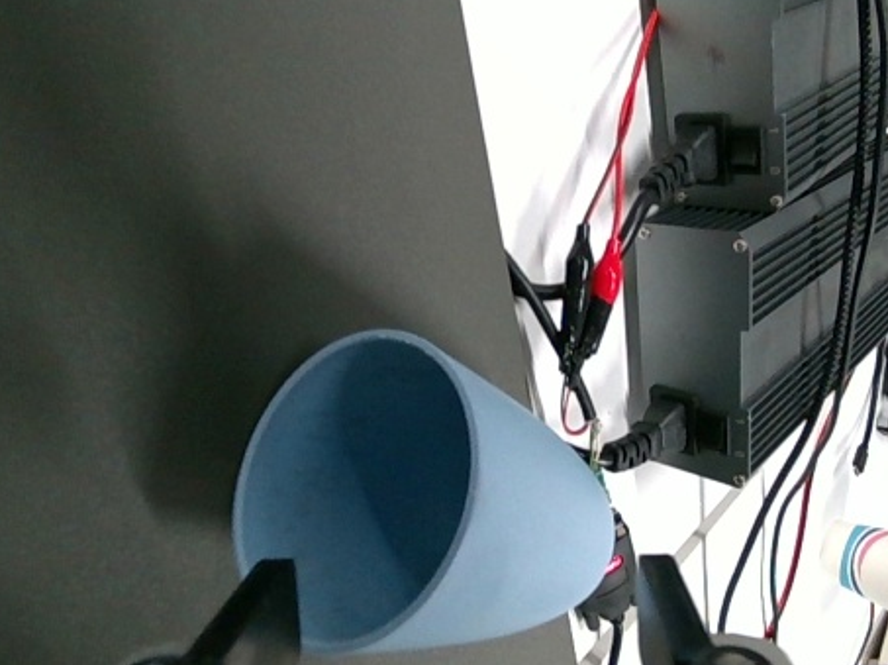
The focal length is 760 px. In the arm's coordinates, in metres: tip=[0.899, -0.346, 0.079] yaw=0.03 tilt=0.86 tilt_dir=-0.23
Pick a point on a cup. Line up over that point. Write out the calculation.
Cup: at (436, 518)
Spot straight below the gripper: (457, 612)
Gap right in the picture ≈ 0.037 m (as if seen from straight overhead; perspective puts the point's pixel left of the landing spot)
Gap up in the picture ≈ -0.011 m (as if seen from straight overhead; perspective puts the point's pixel above the landing spot)
Picture right, in the arm's axes = (cos(yaw), sin(yaw)) = (cos(0.03), sin(0.03)) = (1.000, 0.030)
Picture up, in the arm's axes = (-sin(yaw), cos(yaw)) = (-0.030, 1.000)
Move = gap right × picture right + gap up × picture up = 0.037 × (1.000, 0.030) + (-0.011) × (-0.030, 1.000) = (0.037, -0.010) m
Goal = tip + move = (0.899, -0.346) + (0.037, -0.010) = (0.936, -0.356) m
Distance to move = √(0.037² + (-0.010)²) = 0.038 m
Lined up before the move (within 0.02 m)? 0.038 ≥ 0.02, so no
